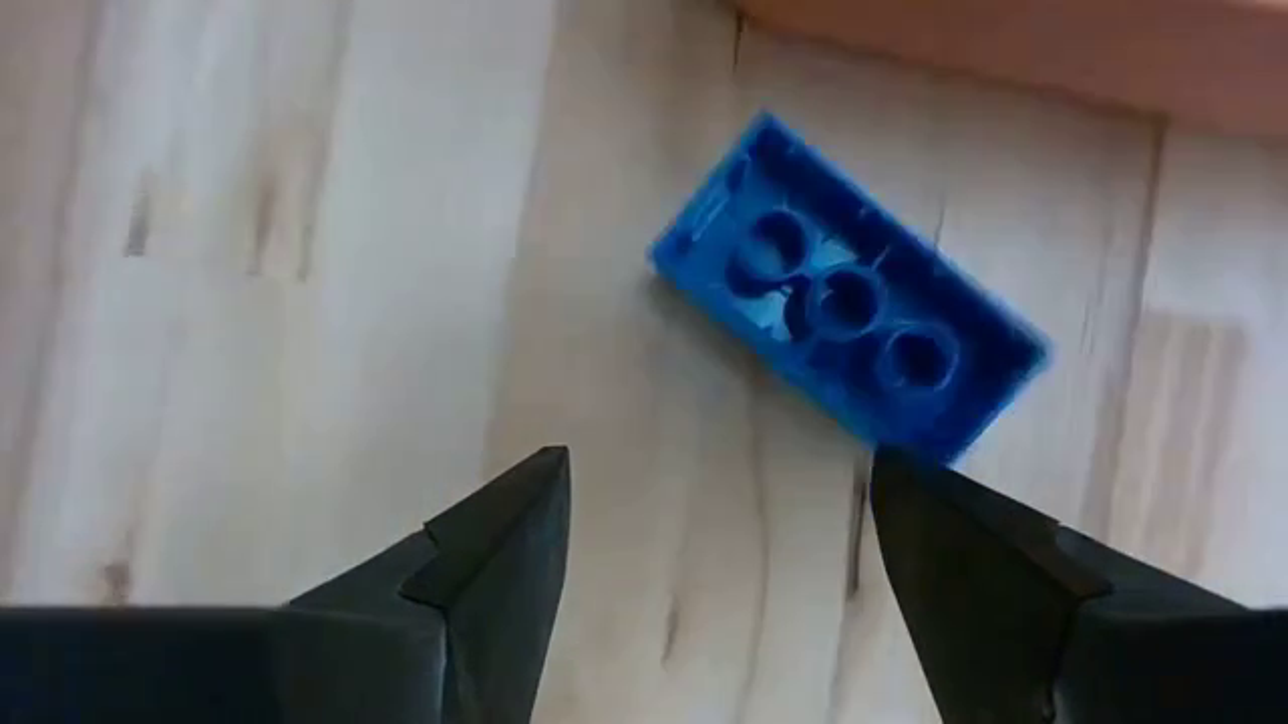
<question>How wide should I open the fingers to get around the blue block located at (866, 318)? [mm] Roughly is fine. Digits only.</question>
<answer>34</answer>
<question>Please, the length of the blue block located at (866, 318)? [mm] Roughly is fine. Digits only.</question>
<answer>67</answer>
